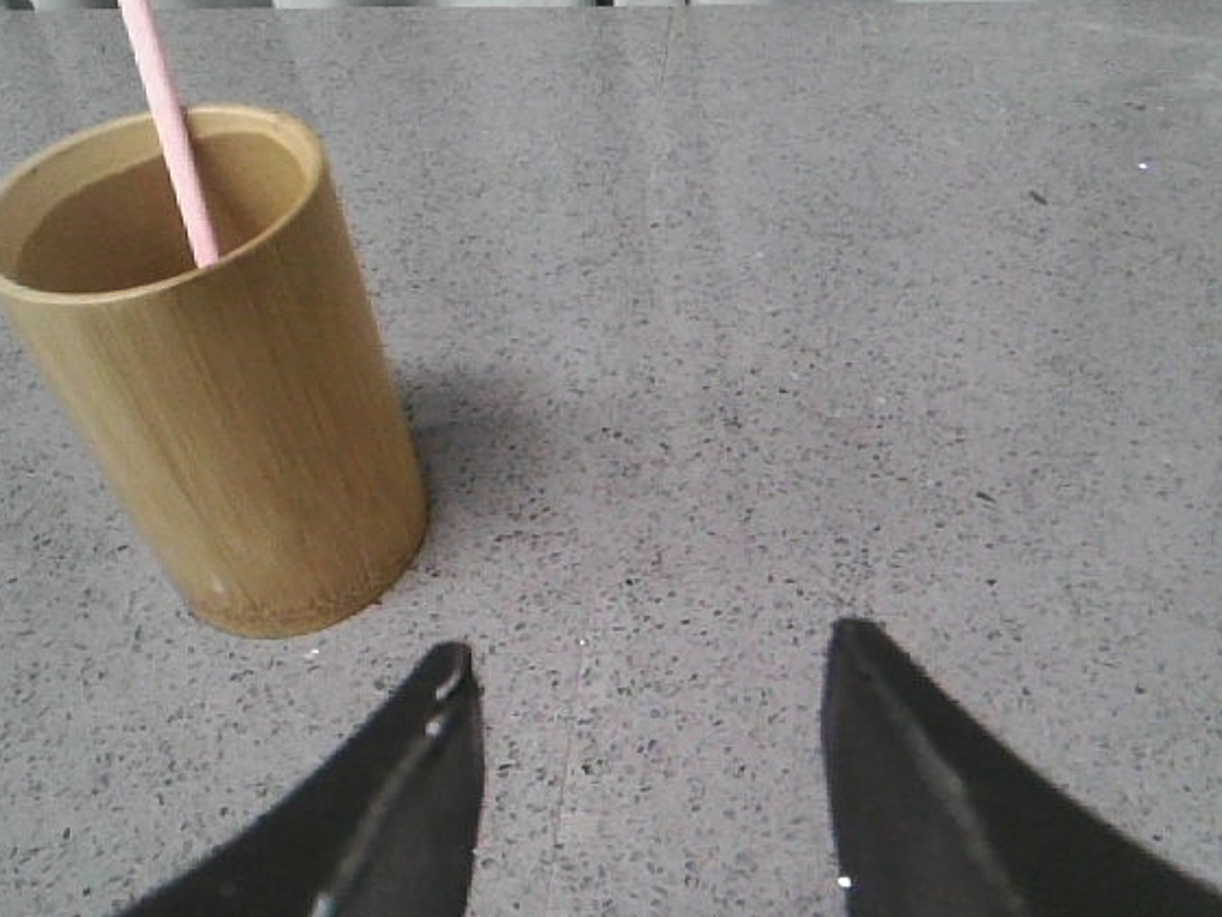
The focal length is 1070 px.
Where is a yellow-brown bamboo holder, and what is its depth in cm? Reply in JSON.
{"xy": [225, 387], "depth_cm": 24.6}
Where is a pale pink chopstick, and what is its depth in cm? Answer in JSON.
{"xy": [153, 77], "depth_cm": 26.6}
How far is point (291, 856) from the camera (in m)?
0.073
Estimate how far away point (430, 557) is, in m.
0.334
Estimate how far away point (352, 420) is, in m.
0.280
